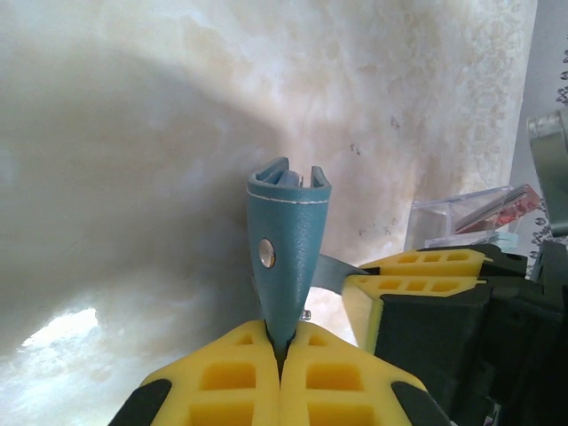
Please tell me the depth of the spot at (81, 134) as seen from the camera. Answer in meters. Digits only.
0.098
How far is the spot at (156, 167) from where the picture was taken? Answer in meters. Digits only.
0.116
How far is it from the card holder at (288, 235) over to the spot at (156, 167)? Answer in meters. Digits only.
0.060
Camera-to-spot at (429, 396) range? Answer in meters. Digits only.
0.059
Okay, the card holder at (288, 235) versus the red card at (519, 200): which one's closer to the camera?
card holder
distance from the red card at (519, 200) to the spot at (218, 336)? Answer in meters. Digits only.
0.220
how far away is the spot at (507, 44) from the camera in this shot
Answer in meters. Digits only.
0.424
